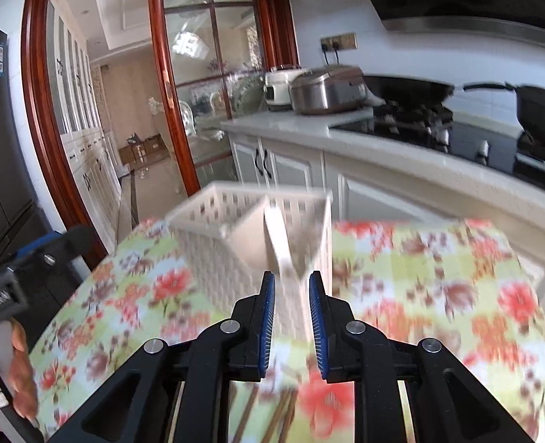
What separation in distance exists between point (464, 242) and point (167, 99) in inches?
55.59

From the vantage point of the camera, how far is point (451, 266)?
0.954 feet

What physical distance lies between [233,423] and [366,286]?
0.23 m

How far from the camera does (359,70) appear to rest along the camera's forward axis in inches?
34.93

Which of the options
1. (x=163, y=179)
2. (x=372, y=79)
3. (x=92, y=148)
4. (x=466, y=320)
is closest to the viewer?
(x=466, y=320)

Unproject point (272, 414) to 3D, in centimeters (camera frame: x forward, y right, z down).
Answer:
(18.7, -0.4, 18.6)

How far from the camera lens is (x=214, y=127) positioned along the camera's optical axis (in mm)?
1420

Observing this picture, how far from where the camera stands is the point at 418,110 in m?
0.58

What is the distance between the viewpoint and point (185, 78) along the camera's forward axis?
1.19m

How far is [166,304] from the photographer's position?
336 millimetres

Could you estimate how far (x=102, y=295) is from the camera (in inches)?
14.52

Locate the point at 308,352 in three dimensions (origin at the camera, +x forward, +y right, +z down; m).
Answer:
(0.242, 0.037, 0.144)

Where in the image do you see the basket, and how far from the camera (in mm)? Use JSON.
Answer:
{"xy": [223, 235], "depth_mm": 202}

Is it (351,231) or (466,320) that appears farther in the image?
(351,231)

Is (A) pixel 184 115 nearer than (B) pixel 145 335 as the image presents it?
No

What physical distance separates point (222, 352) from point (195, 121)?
4.859 ft

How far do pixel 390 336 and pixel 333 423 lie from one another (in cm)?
11.7

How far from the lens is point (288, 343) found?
0.26 metres
